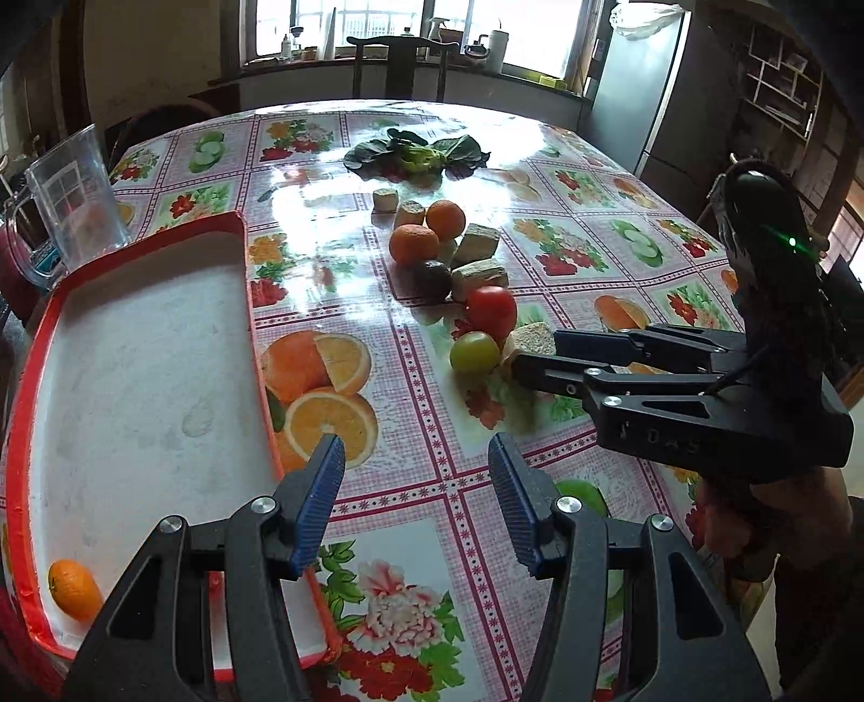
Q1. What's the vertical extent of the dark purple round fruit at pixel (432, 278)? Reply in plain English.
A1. I'd say 0.021 meters.

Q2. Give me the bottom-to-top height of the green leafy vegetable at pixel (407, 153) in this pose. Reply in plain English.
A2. I'd say 0.036 meters.

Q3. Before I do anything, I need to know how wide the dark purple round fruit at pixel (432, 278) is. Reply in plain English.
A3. Probably around 0.024 meters.

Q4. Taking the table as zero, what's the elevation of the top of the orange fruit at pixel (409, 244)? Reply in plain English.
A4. It reaches 0.029 meters.

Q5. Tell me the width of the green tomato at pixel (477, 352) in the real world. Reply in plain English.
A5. It's about 0.028 meters across.

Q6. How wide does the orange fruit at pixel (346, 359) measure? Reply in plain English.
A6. It's about 0.027 meters across.

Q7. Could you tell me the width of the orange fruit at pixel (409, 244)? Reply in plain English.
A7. Around 0.035 meters, I'd say.

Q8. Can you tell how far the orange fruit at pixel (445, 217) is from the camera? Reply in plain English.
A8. Somewhere near 0.251 meters.

